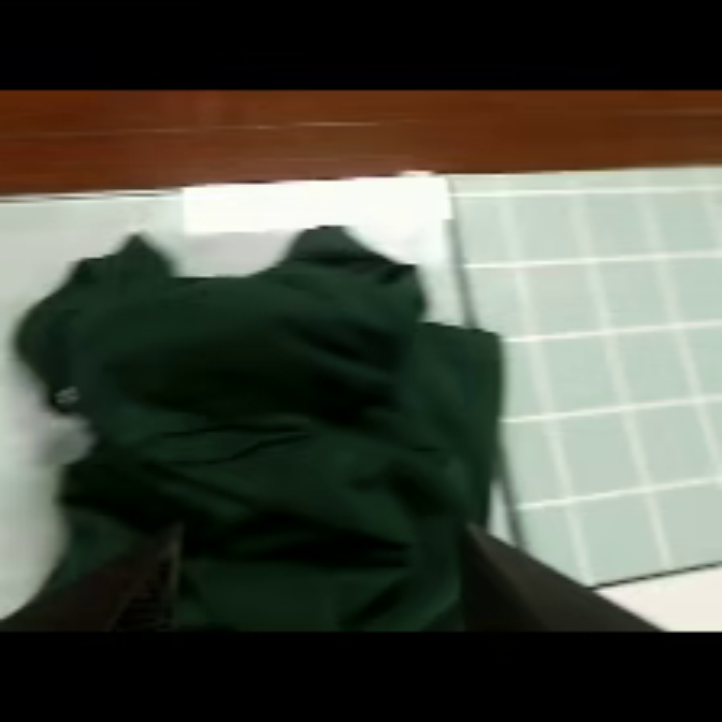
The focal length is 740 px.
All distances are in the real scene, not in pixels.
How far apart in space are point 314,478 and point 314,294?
0.338ft

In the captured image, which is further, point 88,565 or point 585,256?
point 585,256

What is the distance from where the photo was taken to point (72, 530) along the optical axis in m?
0.36

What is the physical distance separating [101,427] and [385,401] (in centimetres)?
15.1

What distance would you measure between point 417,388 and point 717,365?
20.2 cm

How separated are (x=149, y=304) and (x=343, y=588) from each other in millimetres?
178

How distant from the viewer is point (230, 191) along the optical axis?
441mm

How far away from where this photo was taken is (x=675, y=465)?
1.435 feet

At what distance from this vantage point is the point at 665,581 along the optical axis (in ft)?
1.35

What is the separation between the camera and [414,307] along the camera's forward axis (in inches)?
16.88

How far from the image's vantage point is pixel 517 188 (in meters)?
0.48

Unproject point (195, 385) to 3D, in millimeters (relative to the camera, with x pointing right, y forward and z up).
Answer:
(-62, 385, 9)

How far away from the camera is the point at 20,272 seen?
1.304 ft

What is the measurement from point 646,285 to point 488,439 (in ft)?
0.53

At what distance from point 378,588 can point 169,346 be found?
163 millimetres

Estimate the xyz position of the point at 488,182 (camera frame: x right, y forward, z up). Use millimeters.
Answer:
(113, 478, 142)

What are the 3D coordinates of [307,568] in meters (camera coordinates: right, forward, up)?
(-0.003, 0.372, -0.084)

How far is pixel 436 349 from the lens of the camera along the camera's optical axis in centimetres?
42.8

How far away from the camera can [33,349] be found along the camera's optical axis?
381 millimetres
